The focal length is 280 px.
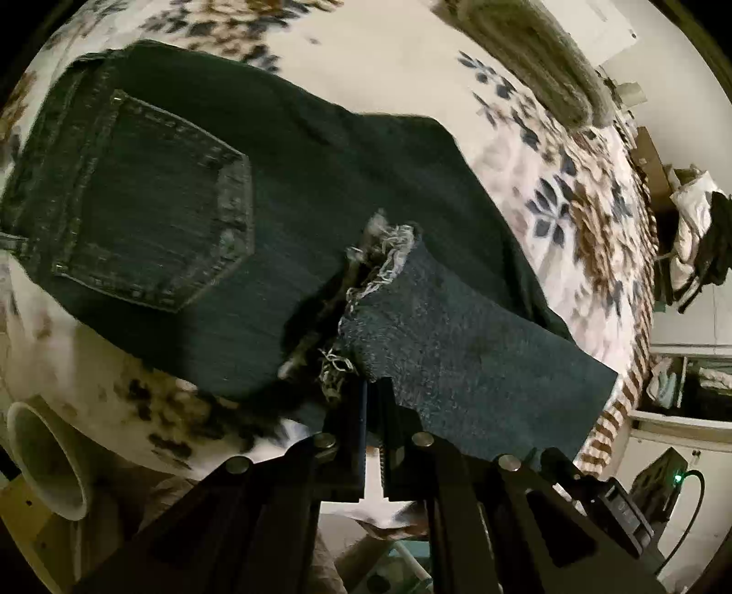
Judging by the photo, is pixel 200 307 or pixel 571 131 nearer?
pixel 200 307

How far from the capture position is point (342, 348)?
138mm

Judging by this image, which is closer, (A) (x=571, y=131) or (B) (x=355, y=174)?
(B) (x=355, y=174)

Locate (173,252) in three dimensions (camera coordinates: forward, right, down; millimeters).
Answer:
(118, -101, -30)

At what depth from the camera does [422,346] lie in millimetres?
153

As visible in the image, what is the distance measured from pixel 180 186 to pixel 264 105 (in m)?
0.064

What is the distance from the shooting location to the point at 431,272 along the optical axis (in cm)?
16.1

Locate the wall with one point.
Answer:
(672, 76)

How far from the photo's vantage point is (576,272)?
0.237 m

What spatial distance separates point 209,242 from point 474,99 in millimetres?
250

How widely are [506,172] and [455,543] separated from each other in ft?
0.833

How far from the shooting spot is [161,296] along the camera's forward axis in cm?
12.0

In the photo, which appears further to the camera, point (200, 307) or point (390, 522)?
point (390, 522)

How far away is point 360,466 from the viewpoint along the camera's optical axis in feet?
0.230

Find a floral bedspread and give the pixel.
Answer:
(412, 68)

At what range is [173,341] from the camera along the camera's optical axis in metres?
0.128

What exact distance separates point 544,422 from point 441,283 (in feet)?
0.506

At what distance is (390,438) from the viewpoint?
0.266ft

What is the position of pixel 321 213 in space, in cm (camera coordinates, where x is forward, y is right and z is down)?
(14.7, -2.6, -5.3)

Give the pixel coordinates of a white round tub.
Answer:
(41,461)
